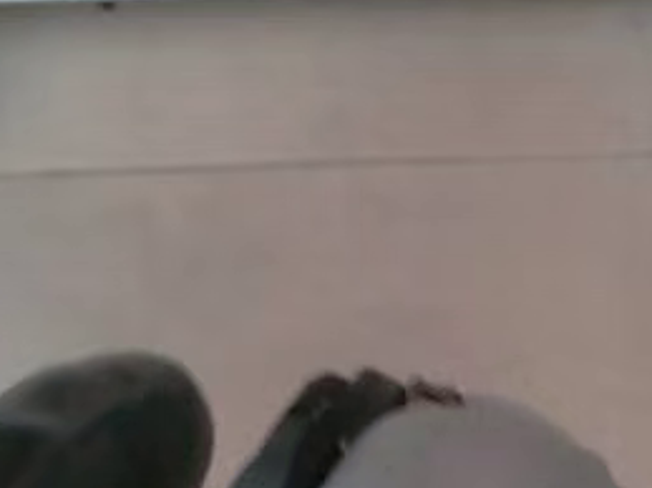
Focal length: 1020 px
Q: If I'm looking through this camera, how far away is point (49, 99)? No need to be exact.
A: about 518 millimetres
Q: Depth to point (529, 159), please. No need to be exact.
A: about 496 millimetres
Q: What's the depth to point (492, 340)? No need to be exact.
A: about 479 millimetres
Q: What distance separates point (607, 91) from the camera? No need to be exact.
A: about 499 millimetres
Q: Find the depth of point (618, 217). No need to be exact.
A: about 487 millimetres
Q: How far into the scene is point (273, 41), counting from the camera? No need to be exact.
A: about 516 millimetres
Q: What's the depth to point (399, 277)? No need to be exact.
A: about 488 millimetres
